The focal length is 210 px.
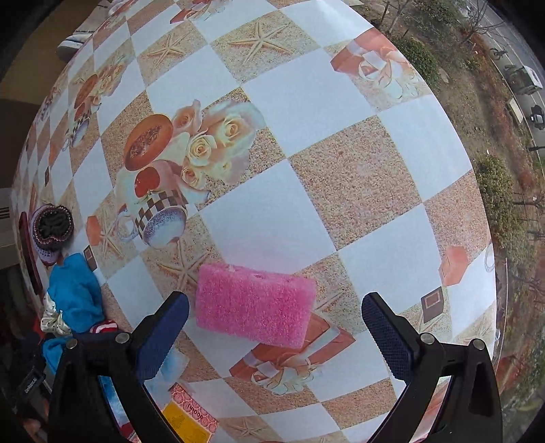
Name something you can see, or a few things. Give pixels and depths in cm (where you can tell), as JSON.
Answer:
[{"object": "pink sponge", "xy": [255, 307], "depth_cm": 10.9}, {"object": "blue cloth", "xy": [75, 293]}]

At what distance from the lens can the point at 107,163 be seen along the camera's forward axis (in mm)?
139

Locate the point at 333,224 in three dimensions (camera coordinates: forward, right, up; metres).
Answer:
(0.123, 0.036, 0.005)

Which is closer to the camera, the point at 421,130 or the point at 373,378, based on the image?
the point at 421,130

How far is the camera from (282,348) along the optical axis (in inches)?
5.48

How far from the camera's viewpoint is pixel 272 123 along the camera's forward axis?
119mm

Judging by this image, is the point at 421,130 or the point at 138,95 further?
the point at 138,95

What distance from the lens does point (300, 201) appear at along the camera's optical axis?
12.4 cm

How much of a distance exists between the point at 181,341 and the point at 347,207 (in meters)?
0.168

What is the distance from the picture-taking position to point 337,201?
0.121m

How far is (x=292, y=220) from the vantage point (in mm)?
126

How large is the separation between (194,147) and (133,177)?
0.060 m

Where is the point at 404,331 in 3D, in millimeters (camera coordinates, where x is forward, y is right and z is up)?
(68, 54, -41)

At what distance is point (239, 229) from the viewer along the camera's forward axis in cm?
13.1

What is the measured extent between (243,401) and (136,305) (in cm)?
13.5

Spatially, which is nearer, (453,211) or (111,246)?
(453,211)

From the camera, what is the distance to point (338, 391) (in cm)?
13.9

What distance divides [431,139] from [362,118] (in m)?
0.054
